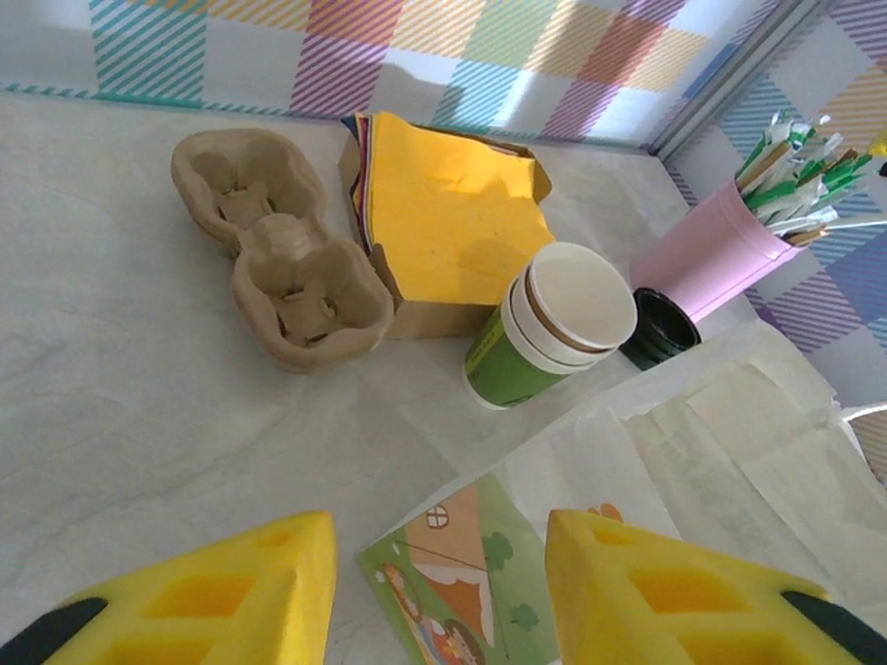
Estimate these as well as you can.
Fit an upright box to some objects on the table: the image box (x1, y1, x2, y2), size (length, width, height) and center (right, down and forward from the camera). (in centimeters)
- cardboard cup carrier: [463, 242, 636, 409], [8.2, 7.8, 14.3], [7.0, 0.9, 43.7] cm
- green paper cup: [464, 299, 586, 409], [7.1, 1.9, 9.8], [4.4, 3.4, 43.7] cm
- cardboard cup carrier: [170, 129, 394, 373], [21.1, 10.4, 6.3], [-13.2, -5.7, 42.7] cm

